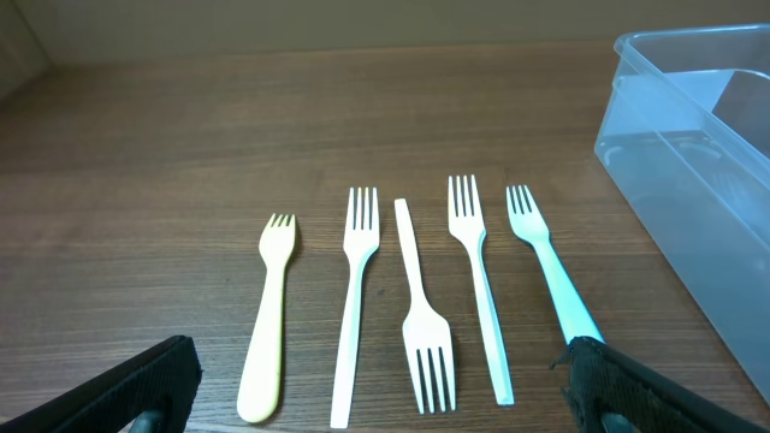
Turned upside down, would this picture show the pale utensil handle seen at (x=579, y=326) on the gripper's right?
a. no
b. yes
a. no
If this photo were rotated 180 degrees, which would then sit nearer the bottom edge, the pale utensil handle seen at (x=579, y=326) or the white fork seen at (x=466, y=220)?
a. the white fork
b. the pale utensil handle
a. the white fork
